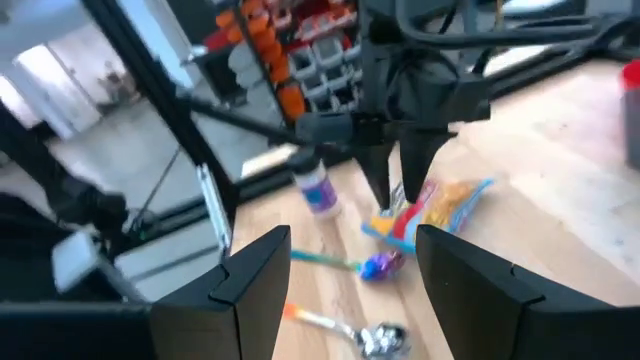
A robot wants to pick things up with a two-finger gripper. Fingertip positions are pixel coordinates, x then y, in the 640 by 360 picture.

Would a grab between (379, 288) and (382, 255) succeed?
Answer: Yes

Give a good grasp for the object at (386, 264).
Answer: [[365, 249], [395, 289]]

